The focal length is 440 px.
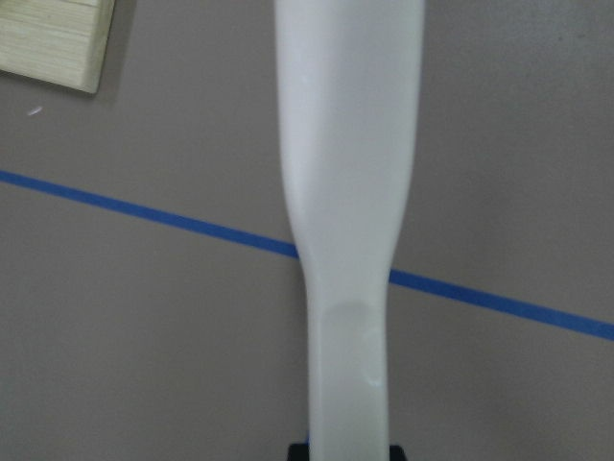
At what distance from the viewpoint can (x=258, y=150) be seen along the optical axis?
324 millimetres

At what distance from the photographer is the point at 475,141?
11.04 inches

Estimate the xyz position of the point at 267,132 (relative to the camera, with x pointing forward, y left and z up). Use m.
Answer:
(0.321, 0.030, 0.070)

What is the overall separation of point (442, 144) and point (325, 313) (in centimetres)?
17.6

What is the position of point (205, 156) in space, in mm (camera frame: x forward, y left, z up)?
(336, 77, 55)

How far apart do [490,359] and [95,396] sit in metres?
0.322

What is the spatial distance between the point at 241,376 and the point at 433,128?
22.8 centimetres

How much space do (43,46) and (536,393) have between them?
44.5 cm

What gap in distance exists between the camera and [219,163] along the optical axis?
333 millimetres

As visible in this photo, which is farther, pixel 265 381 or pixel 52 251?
pixel 52 251

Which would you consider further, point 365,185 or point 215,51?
point 215,51

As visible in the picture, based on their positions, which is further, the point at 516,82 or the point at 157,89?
the point at 157,89

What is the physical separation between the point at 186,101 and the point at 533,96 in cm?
24.0

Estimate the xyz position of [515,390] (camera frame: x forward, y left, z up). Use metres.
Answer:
(0.284, -0.133, -0.103)

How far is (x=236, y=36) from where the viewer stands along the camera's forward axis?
0.321 m

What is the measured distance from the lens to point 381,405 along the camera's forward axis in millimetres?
148

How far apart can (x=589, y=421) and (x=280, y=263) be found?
0.728 ft

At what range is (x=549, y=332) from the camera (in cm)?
27.6

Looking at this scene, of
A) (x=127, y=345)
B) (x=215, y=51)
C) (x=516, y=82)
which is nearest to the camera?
(x=516, y=82)

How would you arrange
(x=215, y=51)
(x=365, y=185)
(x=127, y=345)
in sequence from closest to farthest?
(x=365, y=185), (x=215, y=51), (x=127, y=345)

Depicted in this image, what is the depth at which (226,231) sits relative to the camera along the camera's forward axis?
33.6 centimetres

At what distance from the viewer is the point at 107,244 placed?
367mm

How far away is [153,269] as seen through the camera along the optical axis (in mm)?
357
